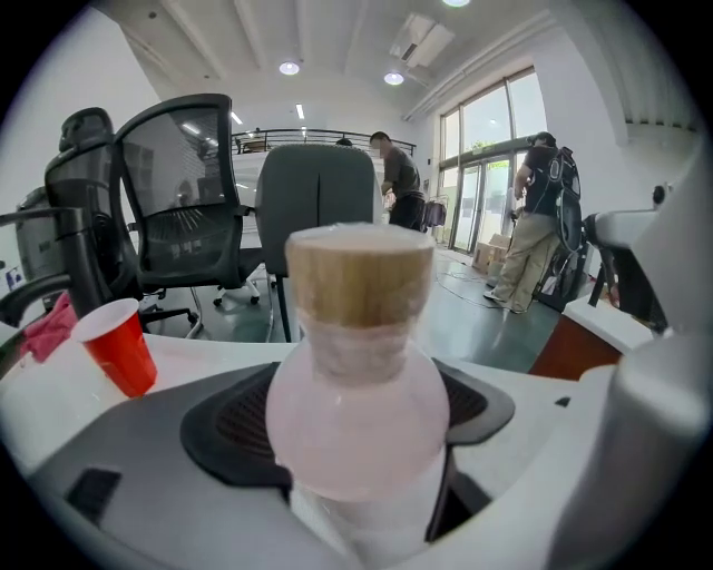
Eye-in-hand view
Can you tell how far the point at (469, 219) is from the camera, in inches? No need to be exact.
151
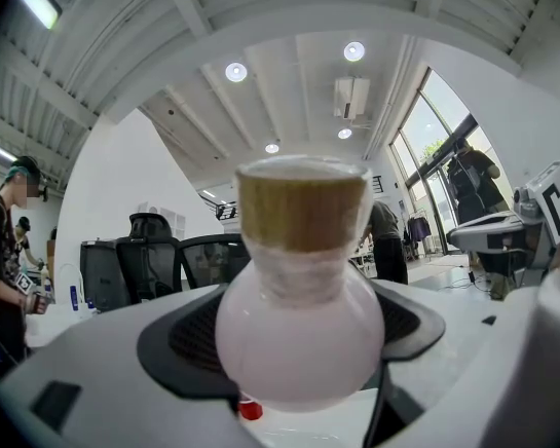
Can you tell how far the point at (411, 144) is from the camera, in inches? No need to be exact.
149
